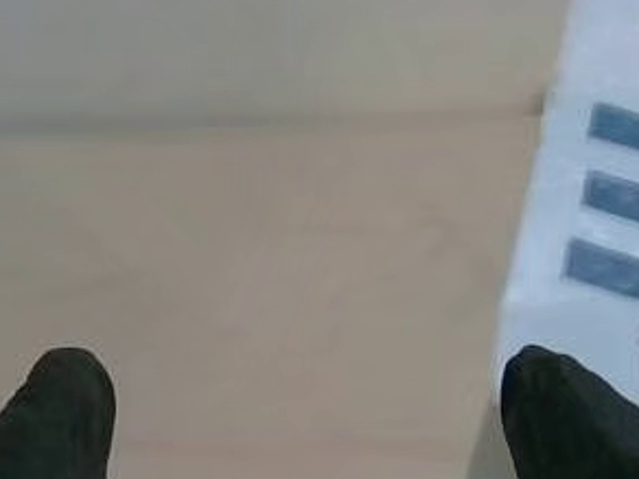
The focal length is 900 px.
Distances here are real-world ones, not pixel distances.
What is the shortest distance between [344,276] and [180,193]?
0.202m

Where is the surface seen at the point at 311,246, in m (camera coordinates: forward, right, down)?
(0.898, -0.009, 0.007)

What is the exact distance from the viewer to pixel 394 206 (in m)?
0.991

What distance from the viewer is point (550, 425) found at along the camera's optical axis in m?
0.097

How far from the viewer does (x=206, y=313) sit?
0.795 metres

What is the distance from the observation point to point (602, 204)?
0.495 feet

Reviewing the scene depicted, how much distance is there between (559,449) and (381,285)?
77.5 cm

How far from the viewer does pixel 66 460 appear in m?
0.079

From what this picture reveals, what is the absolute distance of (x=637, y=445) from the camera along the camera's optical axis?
85 millimetres

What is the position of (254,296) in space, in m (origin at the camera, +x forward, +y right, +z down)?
(0.822, -0.061, 0.053)

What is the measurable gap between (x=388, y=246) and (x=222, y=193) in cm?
18.5

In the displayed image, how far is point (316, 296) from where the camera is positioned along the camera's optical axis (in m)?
0.837

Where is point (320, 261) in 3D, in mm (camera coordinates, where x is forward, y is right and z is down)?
(881, -1, 22)

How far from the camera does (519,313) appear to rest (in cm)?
14.1

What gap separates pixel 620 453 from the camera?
84 millimetres
